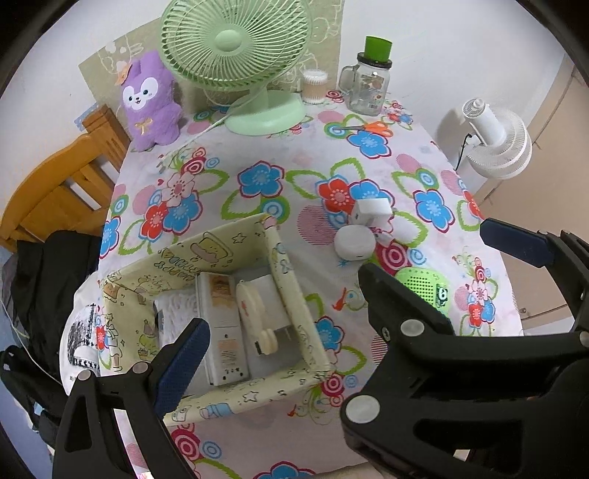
Measure the white round puck at pixel column 353, row 242 to the pale yellow fabric storage box at pixel column 291, row 291, straight line.
A. 13 cm
B. 6 cm
A
Between the white round puck at pixel column 353, row 242 and the cream round case at pixel column 254, row 317, which is further from where the shot was taken?
A. the white round puck
B. the cream round case
A
Find the distance between the white cube charger at pixel column 372, row 212 and the camera.
A. 13 cm
B. 56 cm
C. 6 cm
D. 27 cm
D
